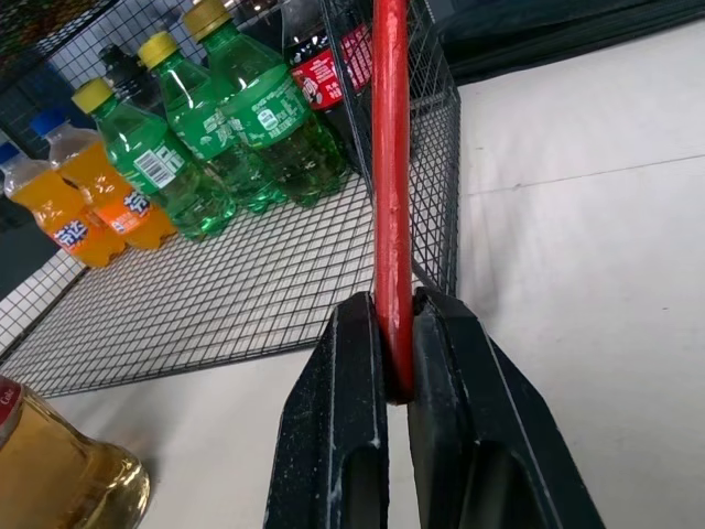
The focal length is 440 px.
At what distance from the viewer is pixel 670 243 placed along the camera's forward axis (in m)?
0.172

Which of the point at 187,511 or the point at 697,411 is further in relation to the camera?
the point at 187,511

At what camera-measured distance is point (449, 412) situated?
0.063 meters

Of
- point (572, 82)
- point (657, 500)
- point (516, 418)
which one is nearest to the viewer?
point (516, 418)

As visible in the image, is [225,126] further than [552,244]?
Yes

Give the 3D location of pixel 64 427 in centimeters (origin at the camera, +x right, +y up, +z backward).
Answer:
(-12.3, -7.1, -18.8)

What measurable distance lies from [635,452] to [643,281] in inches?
2.72

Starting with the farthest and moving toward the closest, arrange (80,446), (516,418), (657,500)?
(80,446), (657,500), (516,418)

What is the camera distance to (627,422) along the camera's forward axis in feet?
0.433

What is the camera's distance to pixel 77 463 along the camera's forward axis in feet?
0.610

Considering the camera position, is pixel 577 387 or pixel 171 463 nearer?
pixel 577 387

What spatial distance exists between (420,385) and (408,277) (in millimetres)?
21

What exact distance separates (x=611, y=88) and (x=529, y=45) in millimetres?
89

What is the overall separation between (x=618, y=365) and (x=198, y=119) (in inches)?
12.47

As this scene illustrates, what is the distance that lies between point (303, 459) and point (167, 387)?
9.29 inches

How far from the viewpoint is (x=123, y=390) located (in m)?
0.288

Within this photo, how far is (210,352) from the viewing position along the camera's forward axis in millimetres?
270

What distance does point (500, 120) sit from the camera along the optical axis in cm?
31.1

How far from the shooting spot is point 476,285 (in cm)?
20.3

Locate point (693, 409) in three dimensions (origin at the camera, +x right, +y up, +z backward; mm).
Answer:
(102, -42, -126)

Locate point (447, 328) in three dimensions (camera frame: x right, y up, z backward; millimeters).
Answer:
(17, -11, -75)

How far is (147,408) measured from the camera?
26.1 centimetres

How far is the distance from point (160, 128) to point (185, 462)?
0.268 m
